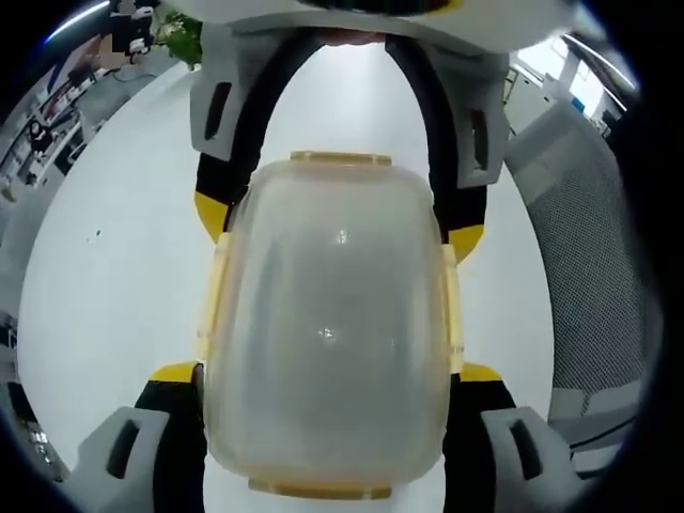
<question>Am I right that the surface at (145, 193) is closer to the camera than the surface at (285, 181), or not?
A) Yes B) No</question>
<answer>B</answer>
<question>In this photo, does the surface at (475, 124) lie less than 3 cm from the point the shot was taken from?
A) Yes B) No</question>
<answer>B</answer>
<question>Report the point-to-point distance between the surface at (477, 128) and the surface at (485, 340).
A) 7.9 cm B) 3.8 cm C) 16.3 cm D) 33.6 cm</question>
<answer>C</answer>
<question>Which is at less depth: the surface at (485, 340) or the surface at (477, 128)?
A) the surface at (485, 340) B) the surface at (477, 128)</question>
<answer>B</answer>
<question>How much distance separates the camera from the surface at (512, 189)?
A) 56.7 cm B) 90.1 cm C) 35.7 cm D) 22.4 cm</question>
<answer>D</answer>
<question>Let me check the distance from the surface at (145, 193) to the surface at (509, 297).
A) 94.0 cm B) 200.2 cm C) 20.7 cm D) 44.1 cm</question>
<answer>D</answer>
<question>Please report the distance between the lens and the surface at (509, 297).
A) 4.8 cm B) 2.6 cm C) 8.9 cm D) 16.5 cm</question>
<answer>D</answer>
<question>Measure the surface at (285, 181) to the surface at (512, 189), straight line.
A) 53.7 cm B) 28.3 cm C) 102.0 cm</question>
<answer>B</answer>
